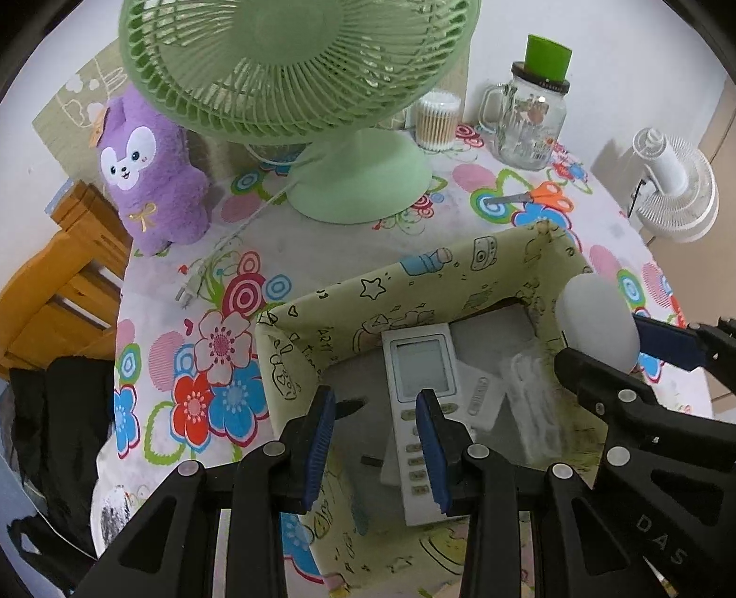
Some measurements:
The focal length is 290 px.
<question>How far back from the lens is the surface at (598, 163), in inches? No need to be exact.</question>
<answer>20</answer>
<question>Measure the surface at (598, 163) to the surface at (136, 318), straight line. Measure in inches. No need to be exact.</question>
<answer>39</answer>
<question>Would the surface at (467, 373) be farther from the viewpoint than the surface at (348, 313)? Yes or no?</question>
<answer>Yes.</answer>
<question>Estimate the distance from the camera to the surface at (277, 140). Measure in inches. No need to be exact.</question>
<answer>7</answer>
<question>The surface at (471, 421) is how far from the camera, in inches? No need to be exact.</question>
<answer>7</answer>
